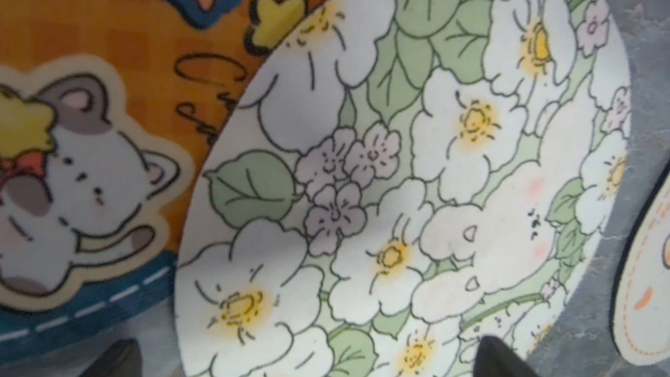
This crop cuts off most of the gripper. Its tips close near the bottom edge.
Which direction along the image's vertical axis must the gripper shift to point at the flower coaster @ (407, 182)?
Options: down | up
up
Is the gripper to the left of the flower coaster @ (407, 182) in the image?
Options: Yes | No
Yes
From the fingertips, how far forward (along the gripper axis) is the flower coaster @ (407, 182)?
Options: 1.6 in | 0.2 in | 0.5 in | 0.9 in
1.6 in
